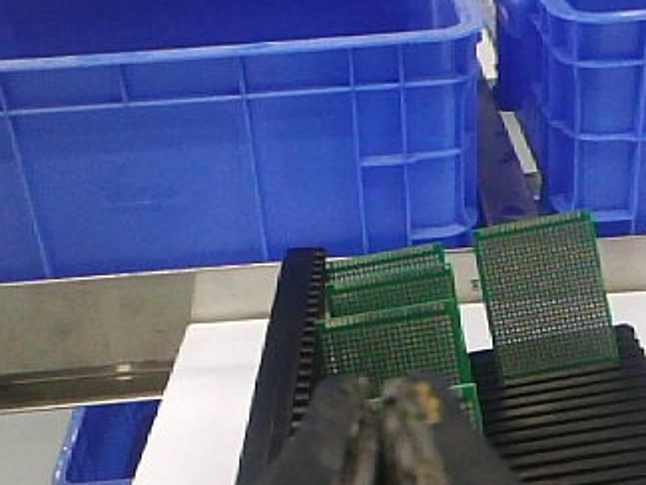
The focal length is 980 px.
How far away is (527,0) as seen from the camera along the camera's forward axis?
2.097ft

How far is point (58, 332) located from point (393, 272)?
285mm

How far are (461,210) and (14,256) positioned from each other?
11.17 inches

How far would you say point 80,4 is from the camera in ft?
2.806

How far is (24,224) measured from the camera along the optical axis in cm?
61.9

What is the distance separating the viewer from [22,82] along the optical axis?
56.8cm

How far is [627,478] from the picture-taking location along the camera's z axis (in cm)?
39.1

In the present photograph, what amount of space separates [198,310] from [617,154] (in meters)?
0.283

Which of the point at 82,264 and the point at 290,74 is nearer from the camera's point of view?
the point at 290,74

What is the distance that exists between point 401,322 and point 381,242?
0.220m

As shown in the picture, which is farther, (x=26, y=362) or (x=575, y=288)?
(x=26, y=362)

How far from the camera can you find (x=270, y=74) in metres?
0.566

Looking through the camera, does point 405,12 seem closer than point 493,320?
No

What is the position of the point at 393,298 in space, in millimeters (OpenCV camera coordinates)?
(33, 26, 448)

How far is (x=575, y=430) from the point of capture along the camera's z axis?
1.396 feet

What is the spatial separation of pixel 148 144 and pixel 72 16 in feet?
1.058

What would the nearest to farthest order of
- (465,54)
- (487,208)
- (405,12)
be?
(465,54)
(487,208)
(405,12)

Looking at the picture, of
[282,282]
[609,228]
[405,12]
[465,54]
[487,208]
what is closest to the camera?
[282,282]

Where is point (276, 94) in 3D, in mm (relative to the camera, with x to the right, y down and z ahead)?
(-27, -86, 572)

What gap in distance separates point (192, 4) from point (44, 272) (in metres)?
0.319

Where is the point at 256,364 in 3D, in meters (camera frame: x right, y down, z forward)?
(-0.039, 0.071, 0.573)

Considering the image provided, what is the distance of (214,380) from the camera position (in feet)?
1.838

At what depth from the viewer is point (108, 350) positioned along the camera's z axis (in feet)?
2.138
